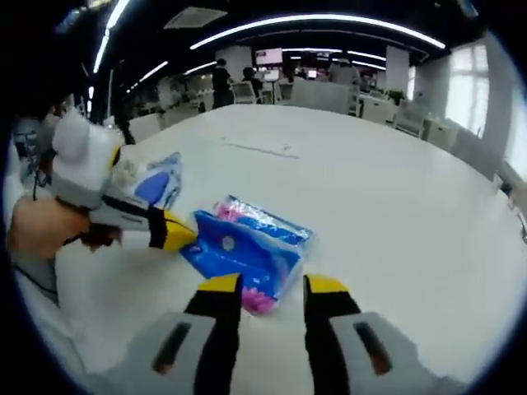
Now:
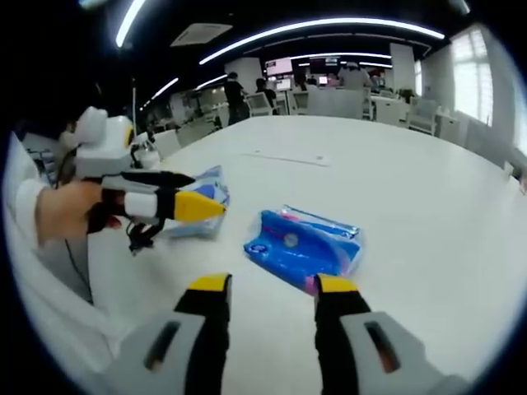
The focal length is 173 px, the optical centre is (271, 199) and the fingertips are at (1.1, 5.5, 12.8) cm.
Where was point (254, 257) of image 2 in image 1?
[189, 258]
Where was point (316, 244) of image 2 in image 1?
[254, 251]
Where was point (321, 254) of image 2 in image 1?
[259, 262]
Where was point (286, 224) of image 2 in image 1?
[224, 226]
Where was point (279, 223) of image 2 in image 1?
[215, 225]
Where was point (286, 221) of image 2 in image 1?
[224, 223]
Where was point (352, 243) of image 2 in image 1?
[293, 252]
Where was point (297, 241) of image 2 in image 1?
[234, 245]
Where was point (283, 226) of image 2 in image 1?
[220, 228]
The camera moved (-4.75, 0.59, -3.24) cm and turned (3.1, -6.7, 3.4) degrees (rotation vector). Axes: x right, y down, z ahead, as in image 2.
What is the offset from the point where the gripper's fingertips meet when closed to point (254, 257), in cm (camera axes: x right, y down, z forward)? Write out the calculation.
In image 1: (189, 258)
Lens distortion: too large to triangulate
Estimated depth ≈ 21.2 cm
Right of the camera ≈ -2.1 cm
Down from the camera ≈ 7.4 cm
From the fingertips = (right, down, depth) - fingertips = (-2.1, 7.4, 21.2) - (1.1, 5.5, 12.8) = (-3.2, 1.9, 8.4) cm
Between the fingers? no
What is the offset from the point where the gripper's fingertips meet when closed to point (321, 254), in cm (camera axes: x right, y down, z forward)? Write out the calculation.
In image 1: (259, 262)
Lens distortion: too large to triangulate
Estimated depth ≈ 19.2 cm
Right of the camera ≈ 6.0 cm
Down from the camera ≈ 6.5 cm
From the fingertips = (right, down, depth) - fingertips = (6.0, 6.5, 19.2) - (1.1, 5.5, 12.8) = (4.9, 1.0, 6.4) cm
Between the fingers? no
